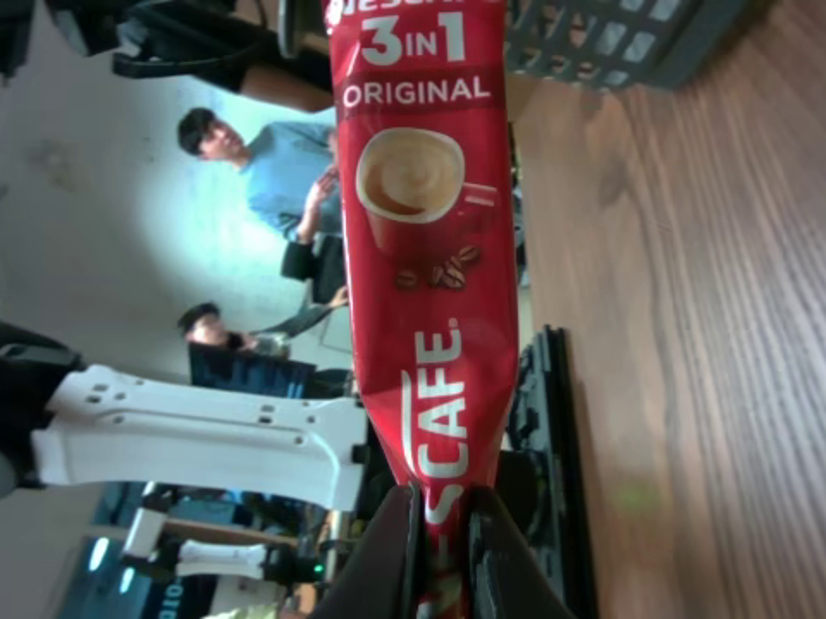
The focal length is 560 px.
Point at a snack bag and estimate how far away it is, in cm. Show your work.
Location: (415, 50)
Edges: (352, 310), (515, 303)
Size in the image = √((515 - 352)² + (310 - 303)²) = 163 px
True size ≈ 2.6 cm
Distance = focal length × true size / size in the image = 560 × 2.6 / 163 = 8.9 cm
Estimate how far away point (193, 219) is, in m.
3.144
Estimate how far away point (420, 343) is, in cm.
8.7
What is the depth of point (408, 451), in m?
0.087
